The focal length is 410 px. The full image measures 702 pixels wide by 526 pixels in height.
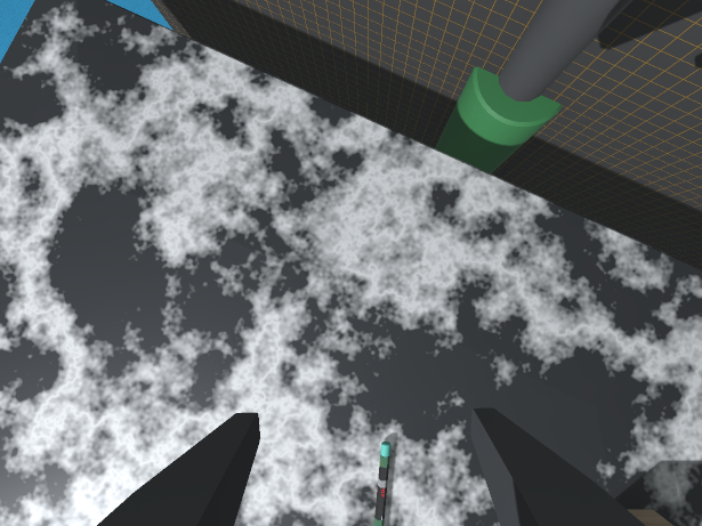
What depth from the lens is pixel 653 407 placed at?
357 millimetres

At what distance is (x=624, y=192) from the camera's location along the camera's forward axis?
1.482 feet

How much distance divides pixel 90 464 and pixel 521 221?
44.5 centimetres

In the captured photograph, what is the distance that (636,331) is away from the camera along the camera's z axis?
14.23 inches

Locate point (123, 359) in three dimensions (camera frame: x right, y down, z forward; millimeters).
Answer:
(-203, 87, 379)

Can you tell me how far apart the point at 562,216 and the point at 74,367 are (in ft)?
1.53

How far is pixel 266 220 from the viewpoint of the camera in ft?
1.25

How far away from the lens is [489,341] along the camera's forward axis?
366 mm

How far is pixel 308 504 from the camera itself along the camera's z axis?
0.36m

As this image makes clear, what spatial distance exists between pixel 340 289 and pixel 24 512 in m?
0.34

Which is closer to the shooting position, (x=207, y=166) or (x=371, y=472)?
(x=371, y=472)

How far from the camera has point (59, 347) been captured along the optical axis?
382 millimetres

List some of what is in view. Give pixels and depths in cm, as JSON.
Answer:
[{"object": "pencil", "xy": [381, 487], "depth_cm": 35.5}]

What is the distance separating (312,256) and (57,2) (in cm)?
34.5

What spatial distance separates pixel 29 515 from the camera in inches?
14.70

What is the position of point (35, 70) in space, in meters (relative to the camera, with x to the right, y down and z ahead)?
(-0.295, -0.182, 0.399)
